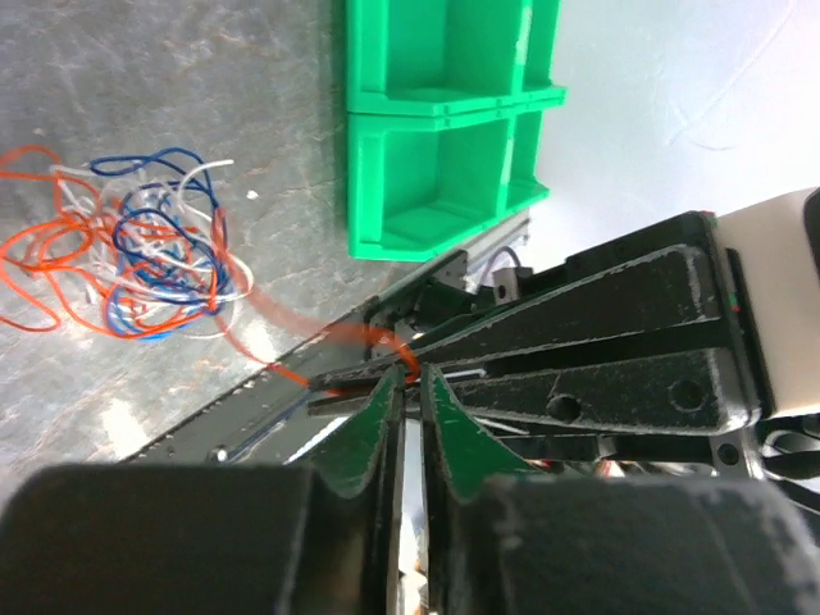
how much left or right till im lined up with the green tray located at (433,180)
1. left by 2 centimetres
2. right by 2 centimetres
2

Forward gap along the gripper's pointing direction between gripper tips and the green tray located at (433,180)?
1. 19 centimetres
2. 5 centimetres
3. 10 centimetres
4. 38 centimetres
4

